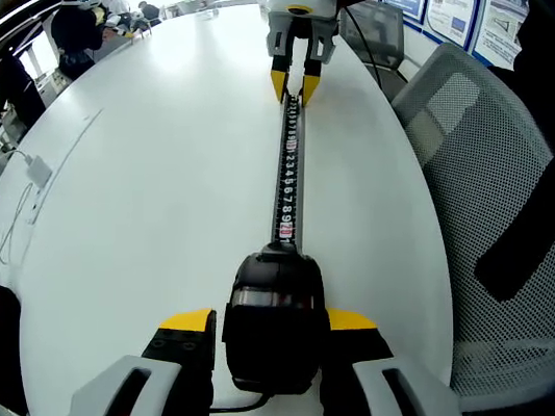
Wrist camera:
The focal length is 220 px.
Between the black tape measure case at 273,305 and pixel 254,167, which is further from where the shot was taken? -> pixel 254,167
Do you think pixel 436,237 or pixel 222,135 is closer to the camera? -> pixel 436,237
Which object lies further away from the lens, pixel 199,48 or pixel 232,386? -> pixel 199,48
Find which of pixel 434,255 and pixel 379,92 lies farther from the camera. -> pixel 379,92
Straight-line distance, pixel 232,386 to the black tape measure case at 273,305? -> 11.2 cm
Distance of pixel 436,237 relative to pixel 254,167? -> 21.3 cm
